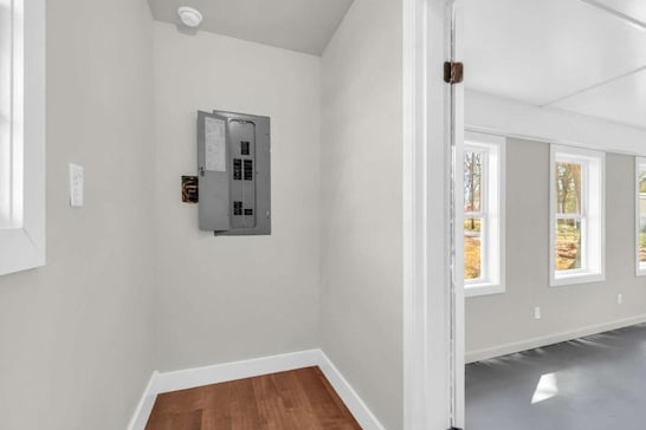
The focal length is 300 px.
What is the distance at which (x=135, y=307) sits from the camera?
1692 mm

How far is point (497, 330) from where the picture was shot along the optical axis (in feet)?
8.87

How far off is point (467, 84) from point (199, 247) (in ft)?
8.17

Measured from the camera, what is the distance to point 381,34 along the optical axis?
61.5 inches

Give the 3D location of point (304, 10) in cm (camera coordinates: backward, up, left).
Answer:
(-200, 131, 11)

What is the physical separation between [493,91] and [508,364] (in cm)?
238

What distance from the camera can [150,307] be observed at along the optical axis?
79.9 inches

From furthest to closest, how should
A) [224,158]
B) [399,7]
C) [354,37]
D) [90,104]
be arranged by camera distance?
[224,158] → [354,37] → [399,7] → [90,104]

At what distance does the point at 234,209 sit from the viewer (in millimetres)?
2261

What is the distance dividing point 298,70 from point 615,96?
8.30ft

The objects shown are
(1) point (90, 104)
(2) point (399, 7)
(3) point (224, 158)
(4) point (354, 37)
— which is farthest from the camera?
(3) point (224, 158)

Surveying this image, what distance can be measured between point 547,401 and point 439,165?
196cm

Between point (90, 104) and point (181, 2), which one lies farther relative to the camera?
point (181, 2)

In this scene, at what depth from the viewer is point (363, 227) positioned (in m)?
1.75

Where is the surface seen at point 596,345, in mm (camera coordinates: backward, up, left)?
(-2714, -1252, -2625)

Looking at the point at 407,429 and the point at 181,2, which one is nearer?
the point at 407,429

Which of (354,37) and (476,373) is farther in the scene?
(476,373)

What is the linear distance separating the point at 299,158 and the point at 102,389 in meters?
1.80

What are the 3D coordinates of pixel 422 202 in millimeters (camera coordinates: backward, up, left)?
(-1237, 50, -417)

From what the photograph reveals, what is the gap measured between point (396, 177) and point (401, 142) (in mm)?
161

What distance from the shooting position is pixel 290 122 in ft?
7.99

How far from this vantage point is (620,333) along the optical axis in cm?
283

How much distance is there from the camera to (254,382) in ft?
7.19
